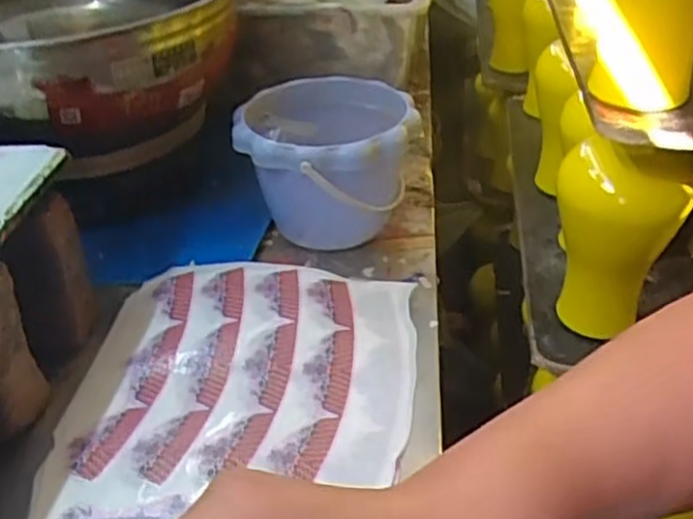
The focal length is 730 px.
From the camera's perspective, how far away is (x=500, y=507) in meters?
0.250

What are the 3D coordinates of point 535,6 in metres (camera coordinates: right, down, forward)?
(0.322, -0.431, 1.236)

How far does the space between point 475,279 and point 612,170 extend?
777 mm

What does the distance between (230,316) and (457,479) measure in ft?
1.107

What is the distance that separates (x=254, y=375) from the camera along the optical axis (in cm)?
52.9

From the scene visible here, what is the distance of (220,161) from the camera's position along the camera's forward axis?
2.438 ft

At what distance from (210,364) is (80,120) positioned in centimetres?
23.3

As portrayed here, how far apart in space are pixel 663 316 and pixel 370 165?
290 millimetres

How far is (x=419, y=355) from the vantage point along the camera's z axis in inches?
21.64

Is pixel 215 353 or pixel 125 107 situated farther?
pixel 125 107

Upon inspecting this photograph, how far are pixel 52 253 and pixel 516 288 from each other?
85.9 cm

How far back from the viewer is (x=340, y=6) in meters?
0.846

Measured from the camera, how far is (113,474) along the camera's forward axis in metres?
0.455

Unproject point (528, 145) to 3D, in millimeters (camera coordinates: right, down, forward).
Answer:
(275, -171, 1093)

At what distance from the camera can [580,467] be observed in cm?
27.9

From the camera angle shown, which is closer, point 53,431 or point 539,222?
point 53,431

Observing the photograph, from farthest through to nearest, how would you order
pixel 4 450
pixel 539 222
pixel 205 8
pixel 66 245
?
pixel 539 222 > pixel 205 8 > pixel 66 245 > pixel 4 450

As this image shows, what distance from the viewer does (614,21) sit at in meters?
0.827

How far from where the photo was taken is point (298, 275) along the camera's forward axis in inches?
24.16

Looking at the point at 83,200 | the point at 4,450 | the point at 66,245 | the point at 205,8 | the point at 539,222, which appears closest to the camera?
the point at 4,450

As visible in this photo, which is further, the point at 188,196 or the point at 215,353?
the point at 188,196

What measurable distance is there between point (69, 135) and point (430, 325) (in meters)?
0.330

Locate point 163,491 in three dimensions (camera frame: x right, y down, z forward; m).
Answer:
(-0.111, 0.140, 0.439)
